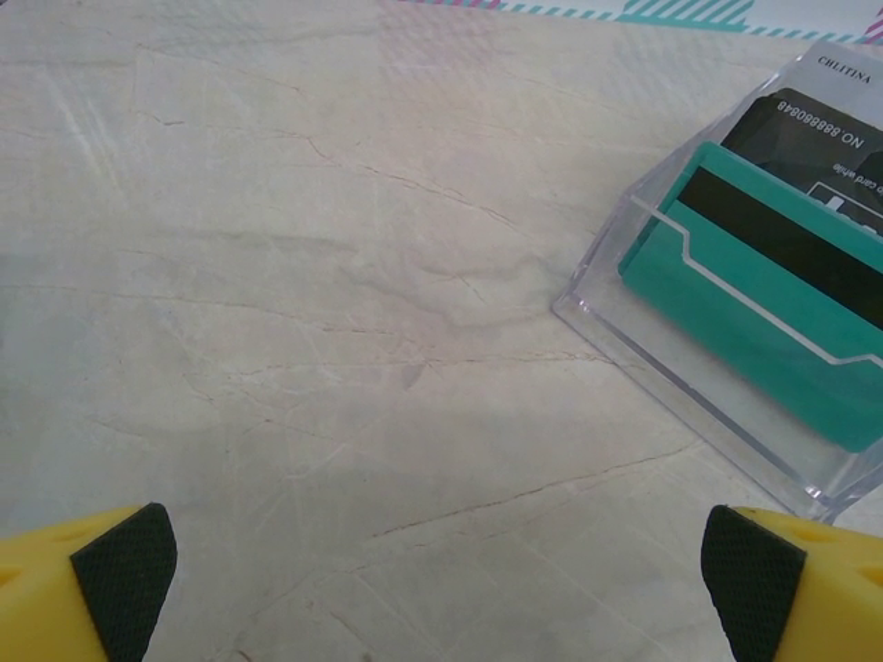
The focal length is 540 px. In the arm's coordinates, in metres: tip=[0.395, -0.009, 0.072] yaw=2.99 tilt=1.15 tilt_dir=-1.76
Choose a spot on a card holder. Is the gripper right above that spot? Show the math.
Card holder: pixel (767, 276)
Where the gripper would land: (419, 613)
Error right in the image ≈ 0.104 m
Error up in the image ≈ 0.088 m
Image right, in the arm's axes = (cos(yaw), sin(yaw)) = (cos(2.99), sin(2.99)) = (-0.989, 0.151)
Image up, in the arm's axes = (-sin(yaw), cos(yaw)) = (-0.151, -0.989)
Move = error right × image right + error up × image up = 0.104 × (-0.989, 0.151) + 0.088 × (-0.151, -0.989) = (-0.116, -0.071) m
Target = tip + move = (0.395, -0.009) + (-0.116, -0.071) = (0.279, -0.080) m
Length of the move = √((-0.116)² + (-0.071)²) = 0.136 m
Lined up (within 0.02 m)? 0.136 ≥ 0.02, so no
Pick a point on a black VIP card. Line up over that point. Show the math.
Black VIP card: pixel (807, 144)
Where the gripper would land: (419, 613)
Error right in the image ≈ 0.117 m
Error up in the image ≈ 0.121 m
Image right, in the arm's axes = (cos(yaw), sin(yaw)) = (cos(2.99), sin(2.99)) = (-0.989, 0.151)
Image up, in the arm's axes = (-sin(yaw), cos(yaw)) = (-0.151, -0.989)
Move = error right × image right + error up × image up = 0.117 × (-0.989, 0.151) + 0.121 × (-0.151, -0.989) = (-0.134, -0.102) m
Target = tip + move = (0.395, -0.009) + (-0.134, -0.102) = (0.261, -0.111) m
Length of the move = √((-0.134)² + (-0.102)²) = 0.168 m
Lined up already (within 0.02 m)? 0.168 ≥ 0.02, so no
